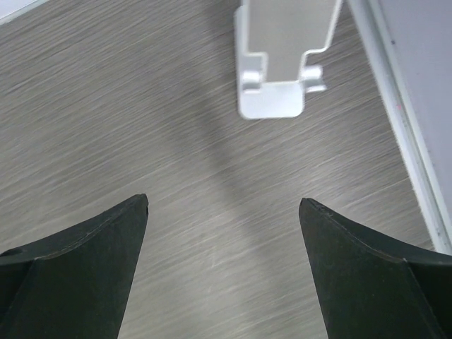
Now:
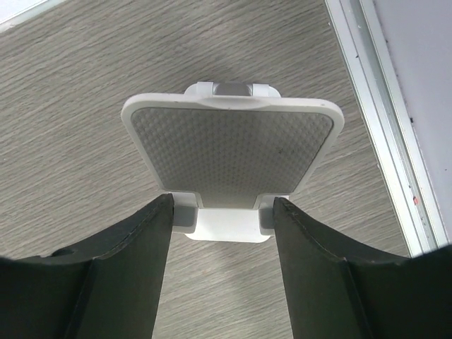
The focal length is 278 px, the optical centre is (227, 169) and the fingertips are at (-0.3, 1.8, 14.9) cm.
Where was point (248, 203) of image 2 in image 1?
[293, 74]
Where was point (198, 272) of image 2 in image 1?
[243, 146]
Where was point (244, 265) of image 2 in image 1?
[277, 140]
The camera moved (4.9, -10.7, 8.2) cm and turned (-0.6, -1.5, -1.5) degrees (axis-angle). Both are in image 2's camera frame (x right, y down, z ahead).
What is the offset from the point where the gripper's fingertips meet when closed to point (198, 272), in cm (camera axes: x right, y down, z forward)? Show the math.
Same point in image 1: (243, 146)
Lens distortion: small
Without the rotation = (243, 146) rotated by (0.6, 1.5, 1.5) degrees = (251, 144)
Parallax in y = 144 - 272 = -128 px
Pixels from centre = 144 - 169 = -25 px
Depth = (focal length * move down - pixels from centre * move ahead) / parallax = (278 * (-10.7) - (-25) * 8.2) / (-128) = (-2974.6 - (-205)) / (-128) = -2769.6 / (-128) = 21.6 cm
Right of the camera = (x - centre x) * depth / focal length = (198 - 227) * 21.6 / 278 = -2.3 cm
Down from the camera = (y - centre y) * depth / focal length = (272 - 169) * 21.6 / 278 = 8.0 cm
Offset = (right, down, depth) - fingertips = (-2.3, 8.0, 21.6) - (-0.3, 1.8, 14.9) = (-2.0, 6.2, 6.7) cm
Between the fingers? no
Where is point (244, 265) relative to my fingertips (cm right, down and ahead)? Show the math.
Same point in image 1: (277, 140)
Lens distortion: small
Without the rotation = (277, 140) rotated by (0.6, 1.5, 1.5) degrees = (285, 138)
Parallax in y = 138 - 265 = -127 px
Pixels from centre = 138 - 169 = -31 px
Depth = (focal length * move down - pixels from centre * move ahead) / parallax = (278 * (-10.7) - (-31) * 8.2) / (-127) = (-2974.6 - (-254.2)) / (-127) = -2720.4 / (-127) = 21.4 cm
Right of the camera = (x - centre x) * depth / focal length = (244 - 227) * 21.4 / 278 = 1.3 cm
Down from the camera = (y - centre y) * depth / focal length = (265 - 169) * 21.4 / 278 = 7.4 cm
Offset = (right, down, depth) - fingertips = (1.3, 7.4, 21.4) - (-0.3, 1.8, 14.9) = (1.6, 5.6, 6.5) cm
Between the fingers? no
